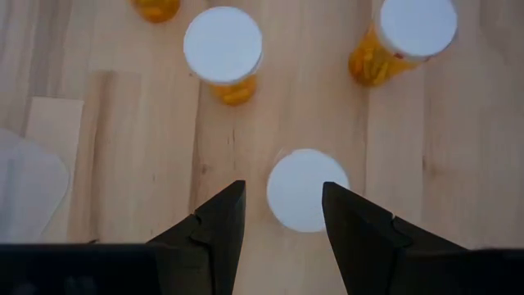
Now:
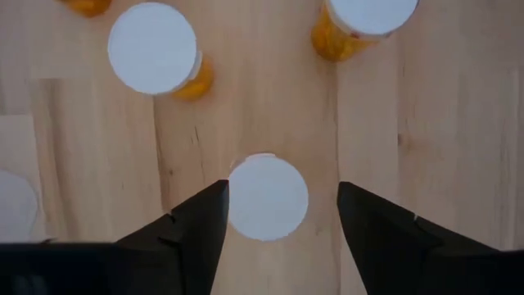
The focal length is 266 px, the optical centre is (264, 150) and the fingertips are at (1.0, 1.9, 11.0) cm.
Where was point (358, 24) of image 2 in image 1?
[402, 44]
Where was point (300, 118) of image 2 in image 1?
[331, 132]
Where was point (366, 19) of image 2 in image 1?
[411, 40]
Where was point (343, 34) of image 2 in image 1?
[387, 53]
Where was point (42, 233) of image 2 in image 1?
[64, 221]
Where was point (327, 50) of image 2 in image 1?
[363, 74]
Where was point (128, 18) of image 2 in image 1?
[206, 18]
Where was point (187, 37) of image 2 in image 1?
[255, 38]
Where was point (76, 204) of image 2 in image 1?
[105, 193]
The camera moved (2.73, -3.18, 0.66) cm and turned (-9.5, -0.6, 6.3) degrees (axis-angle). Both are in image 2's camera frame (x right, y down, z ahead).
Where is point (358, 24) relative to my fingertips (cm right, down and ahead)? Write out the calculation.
In image 1: (402, 44)
Lens distortion: small
Without the rotation = (402, 44) rotated by (9.5, 0.6, -6.3) degrees = (402, -29)
Disparity in y = -29 - 24 = -53 px
Pixels from centre = -29 - 150 = -179 px
Depth = (focal length · move down - pixels from centre · move ahead) / disparity = (266 · (-3.18) - (-179) · 0.66) / (-53) = (-845.88 - (-118.14)) / (-53) = -727.74 / (-53) = 13.7 cm
Right of the camera = (x - centre x) · depth / focal length = (358 - 264) · 13.7 / 266 = 4.8 cm
Down from the camera = (y - centre y) · depth / focal length = (24 - 150) · 13.7 / 266 = -6.5 cm
From the fingertips = (right, down, depth) - fingertips = (4.8, -6.5, 13.7) - (1.0, 1.9, 11.0) = (3.8, -8.4, 2.7) cm
Between the fingers? no
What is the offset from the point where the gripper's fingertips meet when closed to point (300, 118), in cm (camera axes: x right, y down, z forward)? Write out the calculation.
In image 1: (331, 132)
Lens distortion: small
Without the rotation = (331, 132) rotated by (9.5, 0.6, -6.3) degrees = (331, 79)
Disparity in y = 79 - 118 = -39 px
Pixels from centre = 79 - 150 = -71 px
Depth = (focal length · move down - pixels from centre · move ahead) / disparity = (266 · (-3.18) - (-71) · 0.66) / (-39) = (-845.88 - (-46.86)) / (-39) = -799.02 / (-39) = 20.5 cm
Right of the camera = (x - centre x) · depth / focal length = (300 - 264) · 20.5 / 266 = 2.8 cm
Down from the camera = (y - centre y) · depth / focal length = (118 - 150) · 20.5 / 266 = -2.5 cm
From the fingertips = (right, down, depth) - fingertips = (2.8, -2.5, 20.5) - (1.0, 1.9, 11.0) = (1.8, -4.4, 9.5) cm
Between the fingers? no
